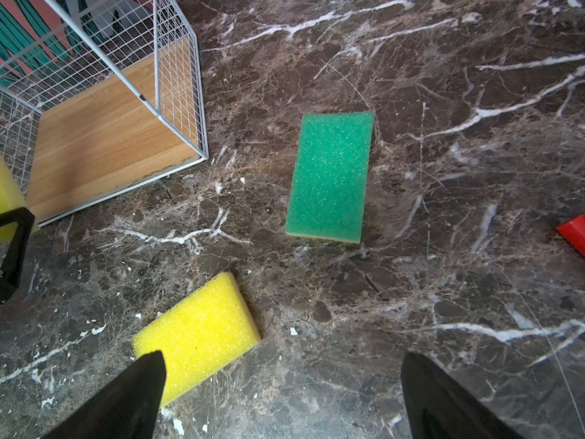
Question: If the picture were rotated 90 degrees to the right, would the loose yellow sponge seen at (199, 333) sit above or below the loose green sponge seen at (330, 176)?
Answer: above

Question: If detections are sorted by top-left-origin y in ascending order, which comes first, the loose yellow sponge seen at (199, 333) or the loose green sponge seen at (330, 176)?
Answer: the loose green sponge

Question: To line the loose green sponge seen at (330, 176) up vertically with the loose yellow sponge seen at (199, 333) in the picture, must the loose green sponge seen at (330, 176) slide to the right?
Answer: no

